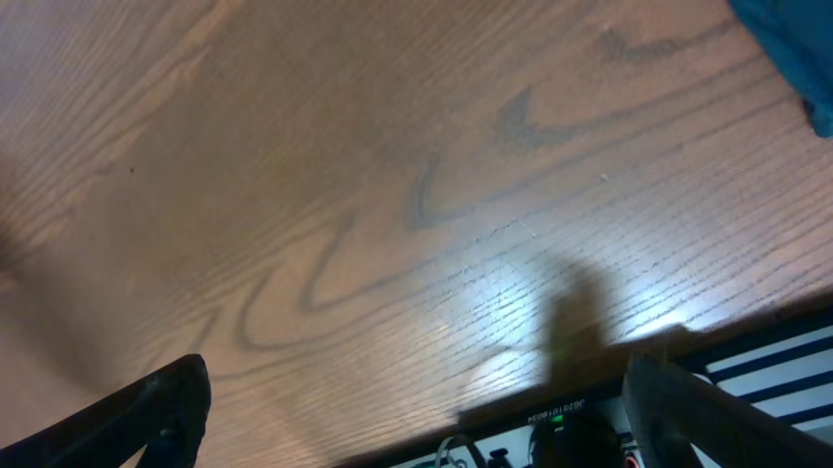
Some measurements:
Operator: Along the line the hand is pointing, how far ahead of the fingertips does the garment near (x=790, y=24) lie? Give it in centimeters. Roughly is fine.
Robot: 17
Operator: Which direction, left or right, aligns the end effector with the garment near (x=790, y=24)?
Robot: right
Operator: by how far is the garment near (x=790, y=24) above or below the gripper axis in the wrist cam image
Give it in centimeters. Roughly is fine. Count up as positive.
Robot: 8
